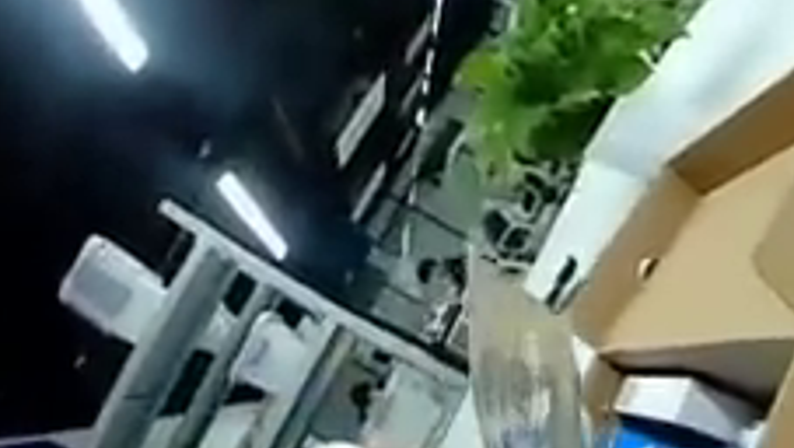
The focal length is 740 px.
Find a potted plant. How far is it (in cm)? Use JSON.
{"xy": [599, 15], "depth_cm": 86.9}
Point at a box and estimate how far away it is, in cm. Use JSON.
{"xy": [725, 271], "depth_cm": 38.7}
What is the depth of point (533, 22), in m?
0.906
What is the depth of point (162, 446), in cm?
325.0
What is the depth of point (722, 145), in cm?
45.7
